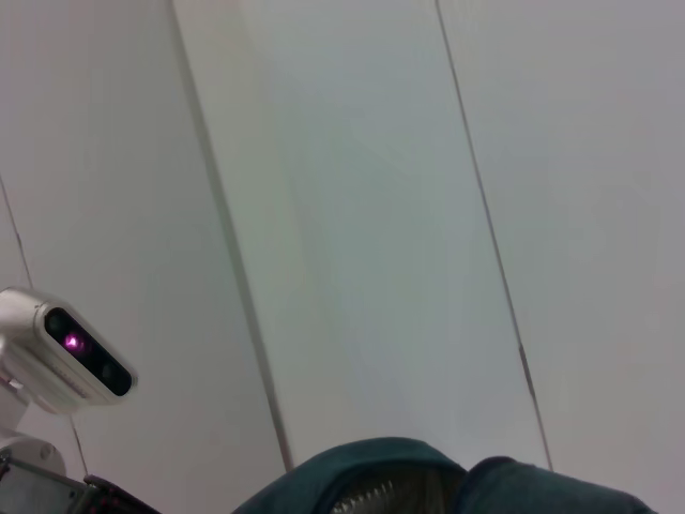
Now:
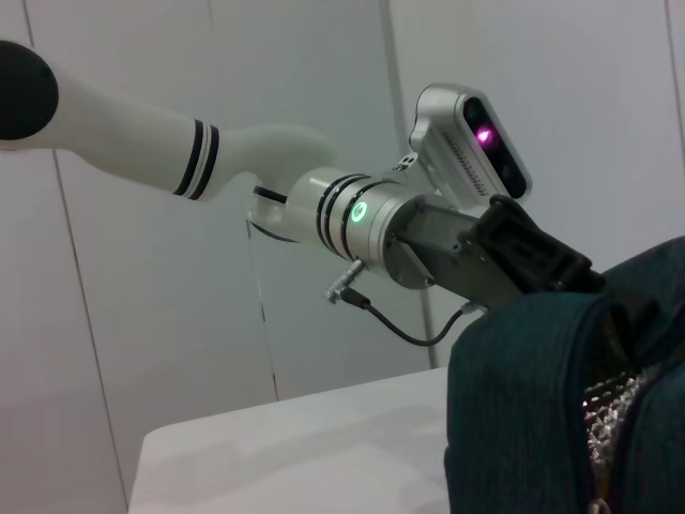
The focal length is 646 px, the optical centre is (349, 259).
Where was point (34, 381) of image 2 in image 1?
out of view
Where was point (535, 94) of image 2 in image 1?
[343, 205]
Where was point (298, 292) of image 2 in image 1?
[120, 425]
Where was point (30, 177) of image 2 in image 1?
out of view
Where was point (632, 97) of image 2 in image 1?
[438, 220]
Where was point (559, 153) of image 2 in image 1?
[376, 272]
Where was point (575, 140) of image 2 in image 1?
[389, 260]
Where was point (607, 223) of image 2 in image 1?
[435, 355]
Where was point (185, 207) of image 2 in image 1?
out of view
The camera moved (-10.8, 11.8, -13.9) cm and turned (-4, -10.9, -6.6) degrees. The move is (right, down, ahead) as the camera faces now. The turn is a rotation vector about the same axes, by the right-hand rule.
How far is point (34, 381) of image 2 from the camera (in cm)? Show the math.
Same point in image 1: out of view, so can't triangulate
Depth: about 148.6 cm
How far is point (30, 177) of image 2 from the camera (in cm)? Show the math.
Same point in image 1: out of view, so can't triangulate
Depth: about 143.9 cm
